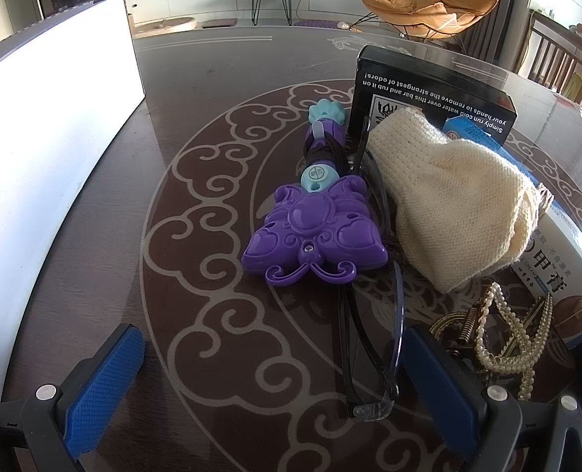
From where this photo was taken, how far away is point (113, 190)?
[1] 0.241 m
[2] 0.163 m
2
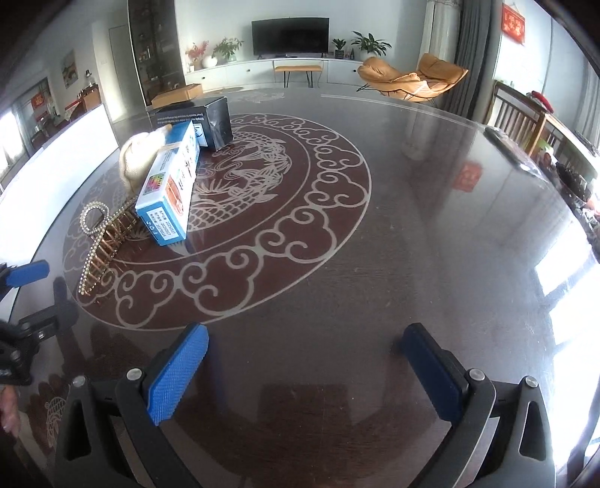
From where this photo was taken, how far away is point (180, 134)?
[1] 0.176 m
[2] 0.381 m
1
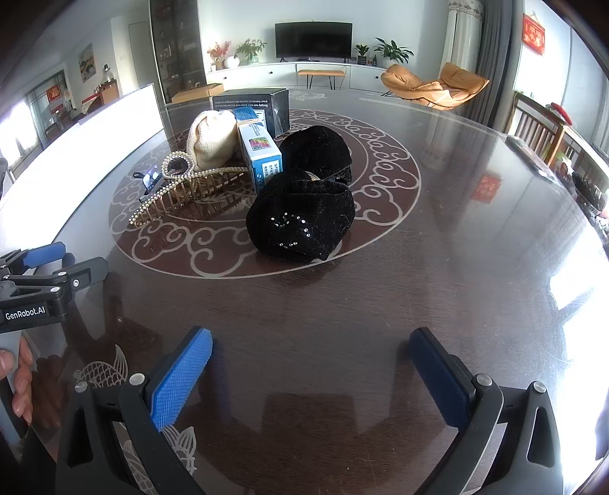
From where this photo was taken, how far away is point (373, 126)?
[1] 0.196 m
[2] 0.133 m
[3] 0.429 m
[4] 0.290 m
4
